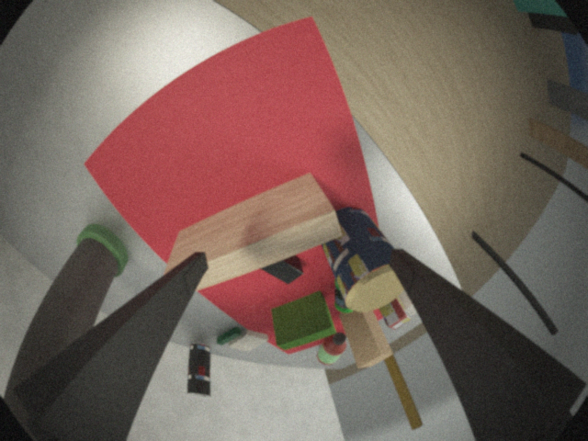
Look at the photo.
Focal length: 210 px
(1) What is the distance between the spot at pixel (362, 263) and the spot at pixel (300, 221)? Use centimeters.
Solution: 7cm.
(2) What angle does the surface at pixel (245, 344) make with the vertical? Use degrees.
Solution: 90°.
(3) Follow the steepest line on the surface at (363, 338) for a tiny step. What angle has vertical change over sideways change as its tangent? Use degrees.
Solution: 90°.
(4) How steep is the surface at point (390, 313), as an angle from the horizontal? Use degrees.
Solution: 90°.
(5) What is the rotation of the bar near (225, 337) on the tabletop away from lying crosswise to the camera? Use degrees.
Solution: 42°.
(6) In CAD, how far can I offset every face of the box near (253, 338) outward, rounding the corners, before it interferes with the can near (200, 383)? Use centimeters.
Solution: 6cm.
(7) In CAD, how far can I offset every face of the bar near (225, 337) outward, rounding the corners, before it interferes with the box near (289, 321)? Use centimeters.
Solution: 9cm.
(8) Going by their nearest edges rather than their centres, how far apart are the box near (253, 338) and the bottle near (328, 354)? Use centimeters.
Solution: 14cm.
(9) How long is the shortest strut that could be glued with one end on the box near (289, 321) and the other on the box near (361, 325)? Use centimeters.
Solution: 8cm.
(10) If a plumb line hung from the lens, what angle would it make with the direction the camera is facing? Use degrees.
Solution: 36°.
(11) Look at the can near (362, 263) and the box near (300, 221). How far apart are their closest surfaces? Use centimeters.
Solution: 3cm.
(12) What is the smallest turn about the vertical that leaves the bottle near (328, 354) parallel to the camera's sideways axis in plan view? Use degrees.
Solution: 82°.
